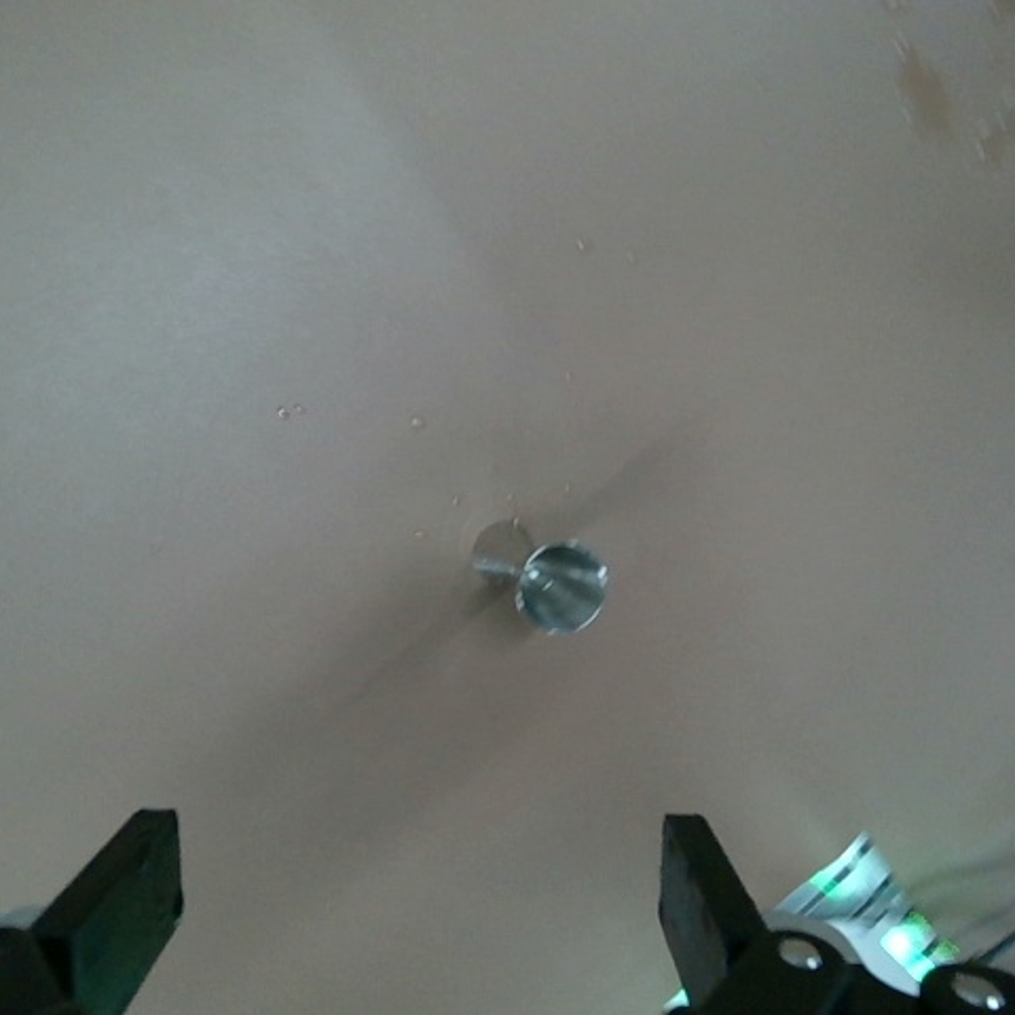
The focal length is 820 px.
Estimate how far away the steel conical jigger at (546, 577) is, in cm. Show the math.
Physical size ≈ 9.3 cm
Edges: (480, 533), (600, 613)
Apparent size = √((600 - 480)² + (613 - 533)²) = 144 px
Distance from the camera = focal length · physical size / apparent size = 820 · 9.3 / 144 = 53.0 cm
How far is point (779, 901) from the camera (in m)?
0.615
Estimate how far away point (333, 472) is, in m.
0.489
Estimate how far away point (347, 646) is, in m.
0.504
